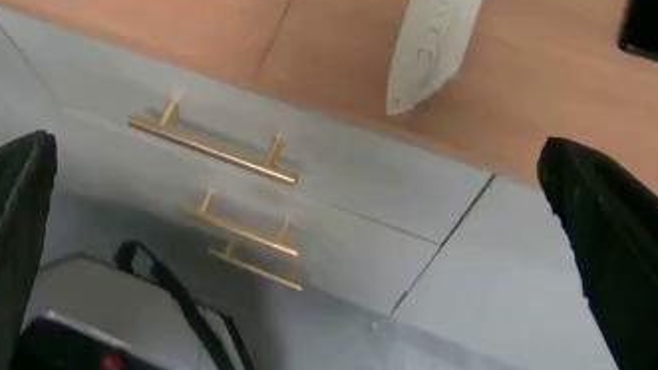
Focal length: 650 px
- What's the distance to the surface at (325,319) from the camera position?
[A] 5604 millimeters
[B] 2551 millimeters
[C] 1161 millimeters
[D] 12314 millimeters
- C
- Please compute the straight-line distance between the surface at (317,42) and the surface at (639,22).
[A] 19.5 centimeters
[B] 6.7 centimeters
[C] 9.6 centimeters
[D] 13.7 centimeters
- A
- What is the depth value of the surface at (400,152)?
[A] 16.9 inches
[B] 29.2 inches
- A
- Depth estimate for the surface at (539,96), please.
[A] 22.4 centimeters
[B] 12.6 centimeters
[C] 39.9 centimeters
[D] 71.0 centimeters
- C
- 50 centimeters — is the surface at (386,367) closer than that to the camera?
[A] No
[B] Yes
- A
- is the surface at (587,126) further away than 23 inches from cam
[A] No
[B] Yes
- A
